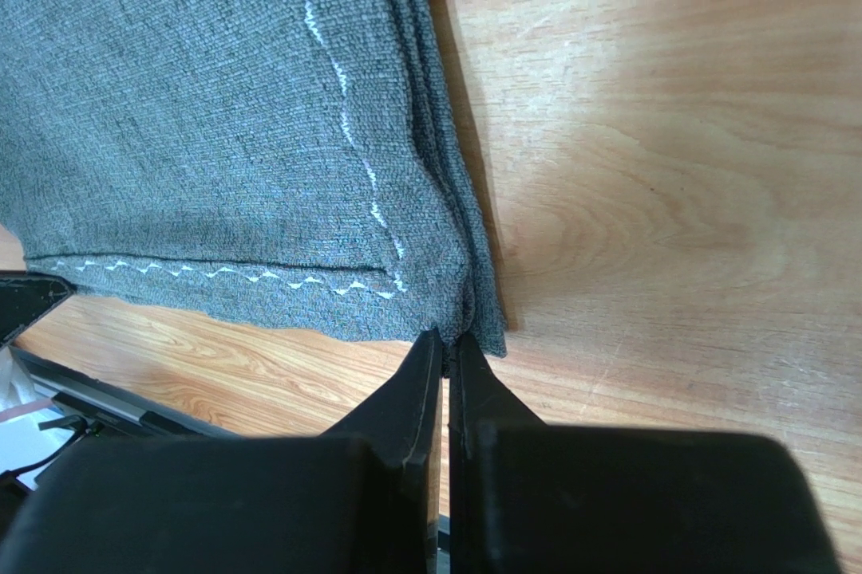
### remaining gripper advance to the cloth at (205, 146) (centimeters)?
5.4 cm.

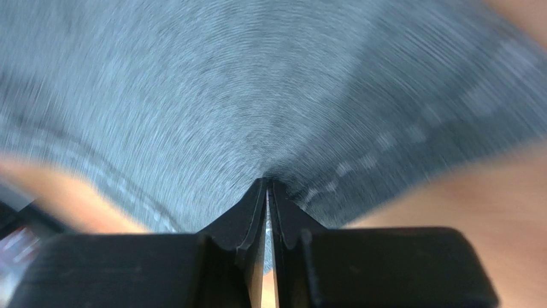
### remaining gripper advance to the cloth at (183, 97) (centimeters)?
3.7 cm.

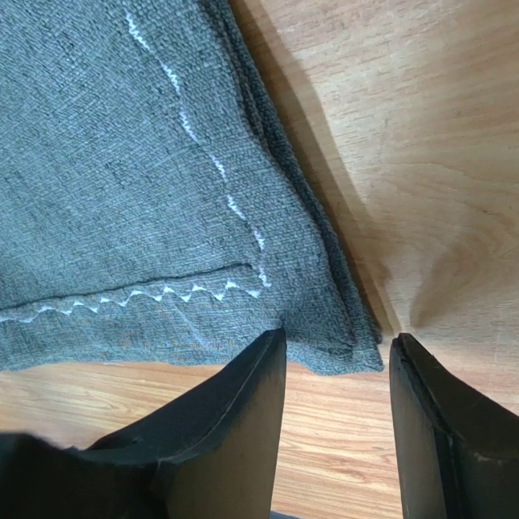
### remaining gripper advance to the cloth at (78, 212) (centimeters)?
5.3 cm.

